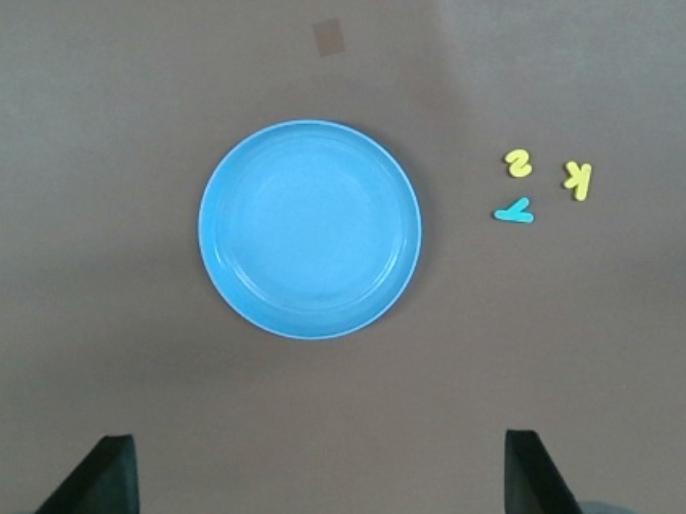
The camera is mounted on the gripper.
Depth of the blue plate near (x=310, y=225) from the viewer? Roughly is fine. 57 centimeters
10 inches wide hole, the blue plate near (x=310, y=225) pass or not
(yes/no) yes
